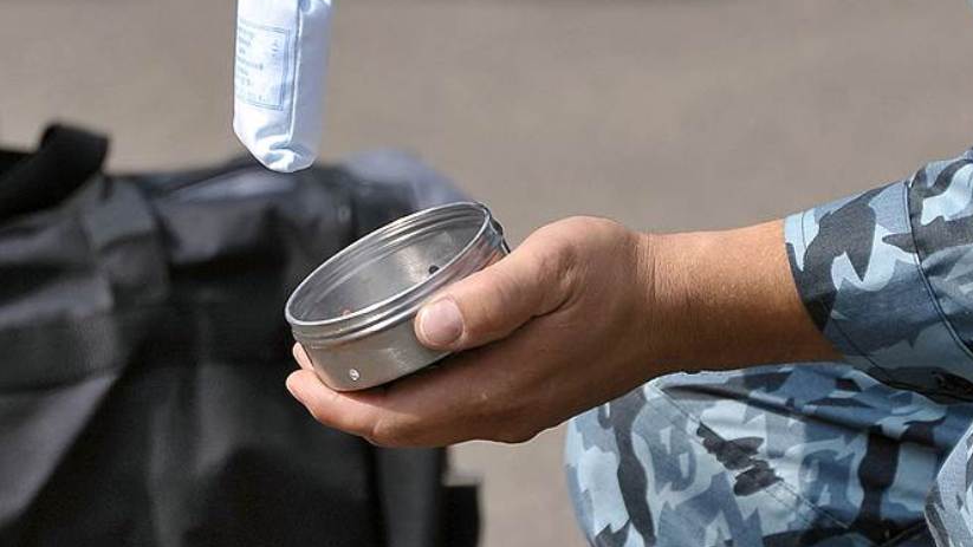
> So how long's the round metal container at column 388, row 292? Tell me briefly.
That's around 0.3ft.
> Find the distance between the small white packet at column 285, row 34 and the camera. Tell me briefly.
It's about 4.6ft away.
